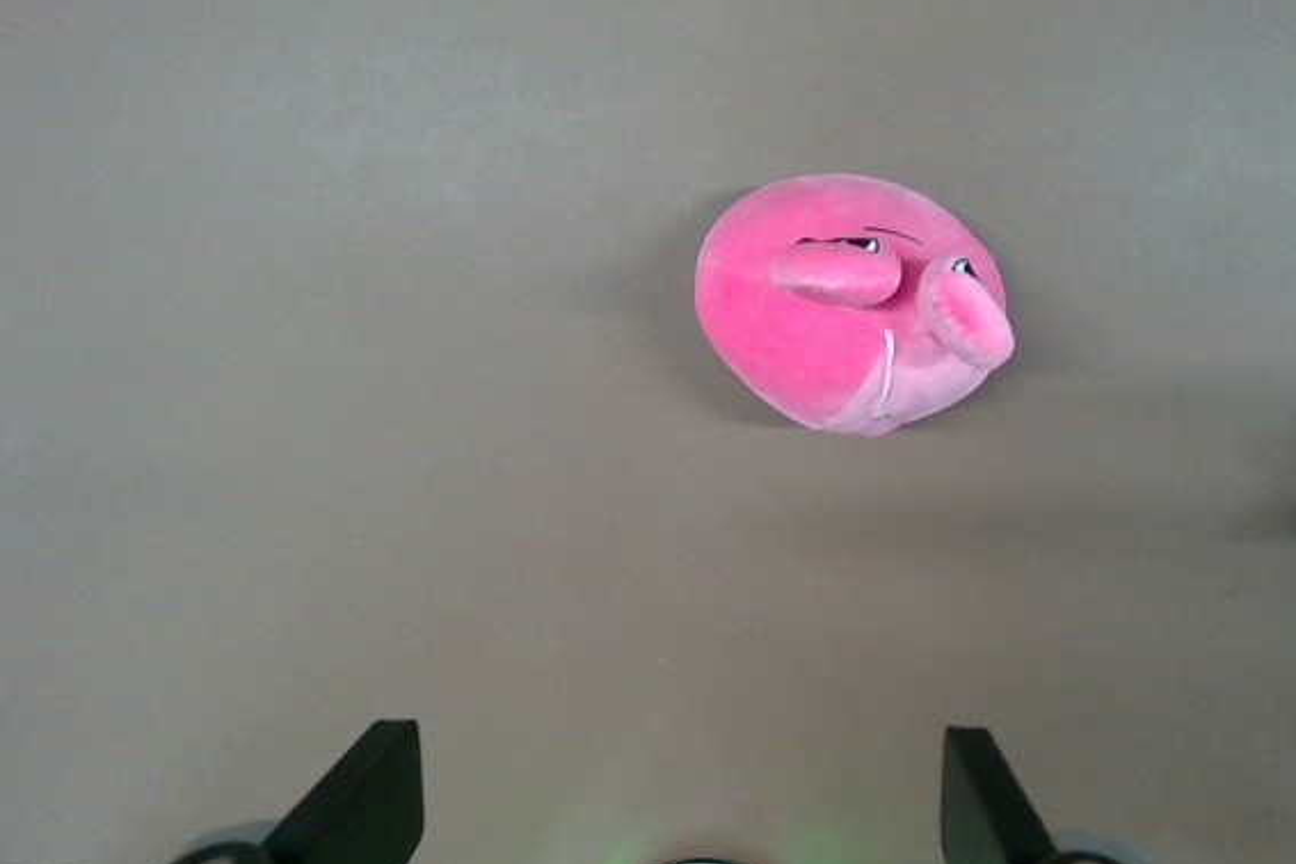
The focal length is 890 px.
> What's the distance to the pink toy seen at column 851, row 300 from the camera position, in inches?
16.6 inches
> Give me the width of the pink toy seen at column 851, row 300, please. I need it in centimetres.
16.6 centimetres
